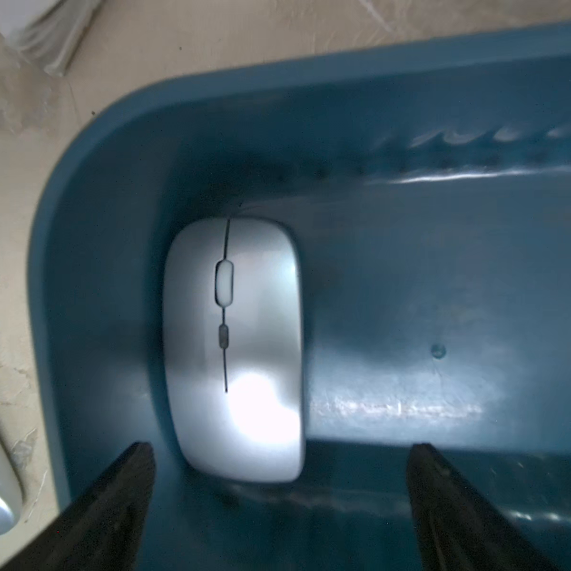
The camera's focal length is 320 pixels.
(1) Whether the silver mouse at (230, 288) is to the gripper's right. (Y/N)
Solution: N.
(2) How far does the arm still need to advance before the fingertips are even with the silver mouse at (230, 288)? Roughly is fine.
Solution: Roughly 38 mm.
(3) Give the vertical distance between the gripper's pointing direction and the silver mouse at (230, 288) in the hand-mounted camera view. Roughly is fine.
Solution: 33 mm up in the tool frame.
